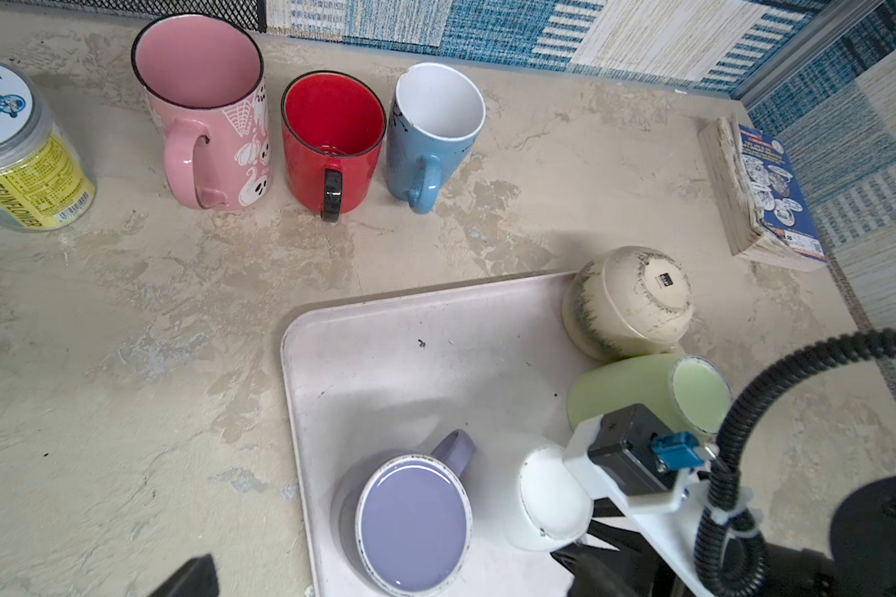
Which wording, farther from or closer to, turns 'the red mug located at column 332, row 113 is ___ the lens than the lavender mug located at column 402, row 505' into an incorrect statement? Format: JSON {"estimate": "closer to"}
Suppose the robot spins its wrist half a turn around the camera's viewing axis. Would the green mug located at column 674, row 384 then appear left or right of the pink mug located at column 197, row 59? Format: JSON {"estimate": "left"}
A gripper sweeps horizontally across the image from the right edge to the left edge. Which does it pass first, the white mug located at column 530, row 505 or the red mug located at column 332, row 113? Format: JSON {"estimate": "the white mug"}
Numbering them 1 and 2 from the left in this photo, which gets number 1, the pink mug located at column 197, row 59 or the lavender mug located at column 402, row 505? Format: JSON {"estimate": "the pink mug"}
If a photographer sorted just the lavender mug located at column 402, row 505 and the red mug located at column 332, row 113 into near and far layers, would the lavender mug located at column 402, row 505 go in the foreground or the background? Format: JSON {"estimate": "the foreground"}
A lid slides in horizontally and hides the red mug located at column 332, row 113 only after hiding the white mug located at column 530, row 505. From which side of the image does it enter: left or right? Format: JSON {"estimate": "right"}
